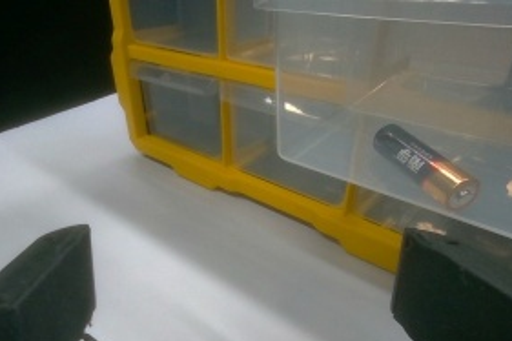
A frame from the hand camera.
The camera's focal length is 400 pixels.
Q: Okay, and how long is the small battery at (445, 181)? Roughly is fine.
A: Around 0.04 m.
